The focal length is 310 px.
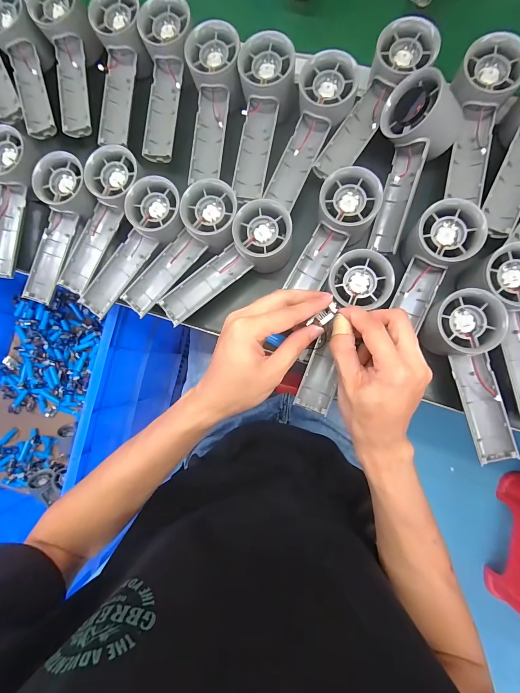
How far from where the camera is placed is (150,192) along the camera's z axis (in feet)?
1.05

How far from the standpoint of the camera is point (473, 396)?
0.973 ft

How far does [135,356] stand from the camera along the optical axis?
58.3 centimetres

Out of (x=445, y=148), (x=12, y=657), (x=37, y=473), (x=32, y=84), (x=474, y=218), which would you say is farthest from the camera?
(x=37, y=473)

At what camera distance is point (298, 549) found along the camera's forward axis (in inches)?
11.66

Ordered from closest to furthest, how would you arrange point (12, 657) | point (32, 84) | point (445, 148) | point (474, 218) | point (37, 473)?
1. point (12, 657)
2. point (474, 218)
3. point (445, 148)
4. point (32, 84)
5. point (37, 473)

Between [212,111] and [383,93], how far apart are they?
17.9 centimetres

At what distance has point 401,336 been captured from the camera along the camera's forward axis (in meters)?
0.25

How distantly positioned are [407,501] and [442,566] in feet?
0.26

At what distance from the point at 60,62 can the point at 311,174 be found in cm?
32.2

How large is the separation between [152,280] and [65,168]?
149 mm

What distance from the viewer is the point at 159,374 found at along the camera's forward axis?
66.0cm

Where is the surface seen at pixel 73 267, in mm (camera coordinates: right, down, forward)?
(-209, -88, 347)

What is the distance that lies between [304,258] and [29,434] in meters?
0.86

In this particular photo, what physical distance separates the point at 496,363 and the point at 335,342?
15.7 centimetres

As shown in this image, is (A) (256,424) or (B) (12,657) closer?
(B) (12,657)

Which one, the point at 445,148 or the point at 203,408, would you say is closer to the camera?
the point at 203,408

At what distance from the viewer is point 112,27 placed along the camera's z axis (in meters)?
0.34

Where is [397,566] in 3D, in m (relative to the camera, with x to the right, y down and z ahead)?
(0.128, 0.206, 0.289)

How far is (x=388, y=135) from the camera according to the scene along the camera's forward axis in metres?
0.30

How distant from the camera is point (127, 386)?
578mm

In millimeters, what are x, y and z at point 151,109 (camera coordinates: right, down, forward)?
(-122, -266, 347)

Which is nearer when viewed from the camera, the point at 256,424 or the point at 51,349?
the point at 256,424
